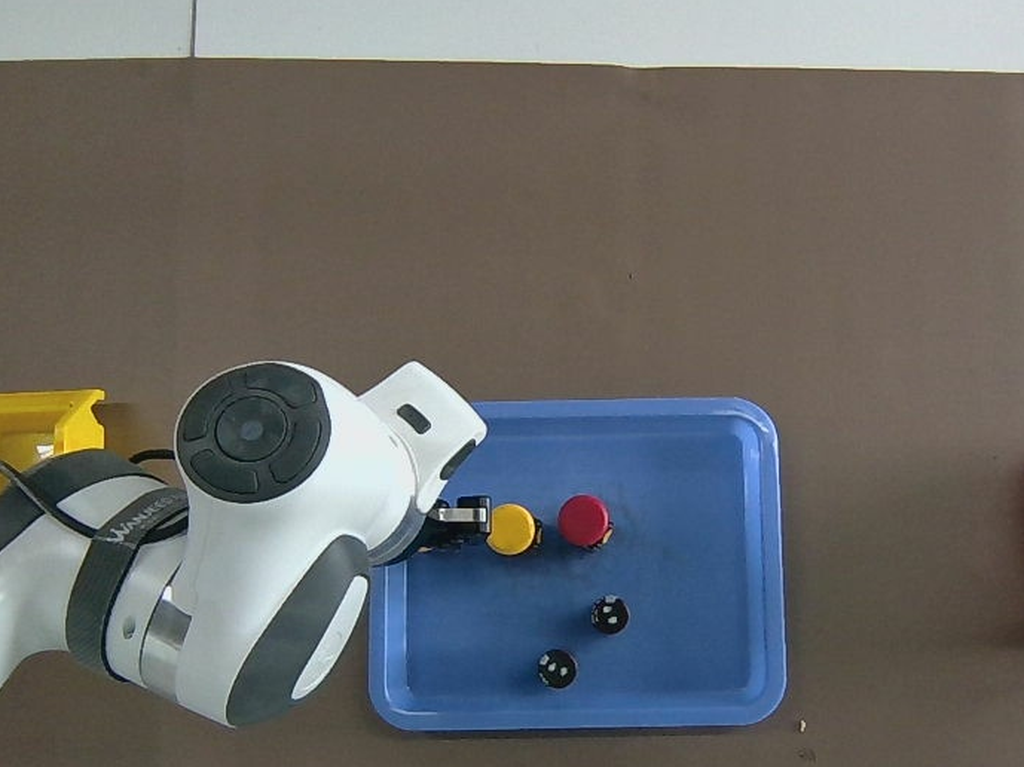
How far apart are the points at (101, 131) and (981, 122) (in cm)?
76.8
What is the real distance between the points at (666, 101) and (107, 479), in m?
0.593
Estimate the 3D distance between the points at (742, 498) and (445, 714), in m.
0.299
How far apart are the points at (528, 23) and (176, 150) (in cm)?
32.9
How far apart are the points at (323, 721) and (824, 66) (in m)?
0.709
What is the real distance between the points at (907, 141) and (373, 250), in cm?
47.3
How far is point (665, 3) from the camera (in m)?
0.911
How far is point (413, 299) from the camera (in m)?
0.879
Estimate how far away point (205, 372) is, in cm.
87.3
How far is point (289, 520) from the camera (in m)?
0.466
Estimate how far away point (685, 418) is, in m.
0.846
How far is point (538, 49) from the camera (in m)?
0.903
